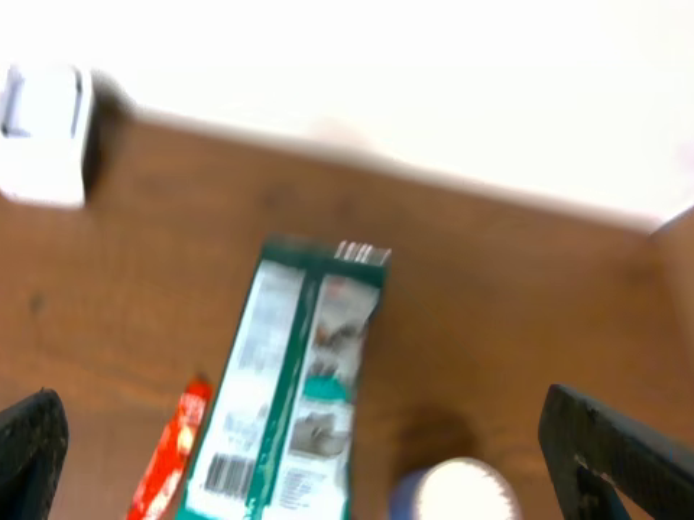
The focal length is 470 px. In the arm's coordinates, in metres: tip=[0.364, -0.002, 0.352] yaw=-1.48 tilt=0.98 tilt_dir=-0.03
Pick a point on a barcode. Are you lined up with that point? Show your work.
Barcode: pixel (227, 483)
Going straight down, the gripper lands at: (222, 514)
Gap right in the picture ≈ 0.001 m
Gap up in the picture ≈ 0.021 m
Picture right, in the arm's axes = (cos(yaw), sin(yaw)) = (cos(-1.48), sin(-1.48)) = (0.091, -0.996)
Picture up, in the arm's axes = (-sin(yaw), cos(yaw)) = (0.996, 0.091)
Move = gap right × picture right + gap up × picture up = 0.001 × (0.091, -0.996) + 0.021 × (0.996, 0.091) = (0.021, 0.001) m
Goal = tip + move = (0.364, -0.002) + (0.021, 0.001) = (0.385, -0.001) m
Distance to move = √(0.021² + 0.001²) = 0.021 m
Lined up (within 0.02 m)? 0.021 ≥ 0.02, so no
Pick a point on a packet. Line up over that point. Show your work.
Packet: pixel (272, 464)
Going straight down, the gripper lands at: (222, 514)
Gap right in the picture ≈ 0.037 m
Gap up in the picture ≈ 0.036 m
Picture right, in the arm's axes = (cos(yaw), sin(yaw)) = (cos(-1.48), sin(-1.48)) = (0.091, -0.996)
Picture up, in the arm's axes = (-sin(yaw), cos(yaw)) = (0.996, 0.091)
Move = gap right × picture right + gap up × picture up = 0.037 × (0.091, -0.996) + 0.036 × (0.996, 0.091) = (0.039, -0.034) m
Goal = tip + move = (0.364, -0.002) + (0.039, -0.034) = (0.403, -0.036) m
Distance to move = √(0.039² + (-0.034)²) = 0.052 m
Lined up before the move (within 0.02 m)? 0.052 ≥ 0.02, so no
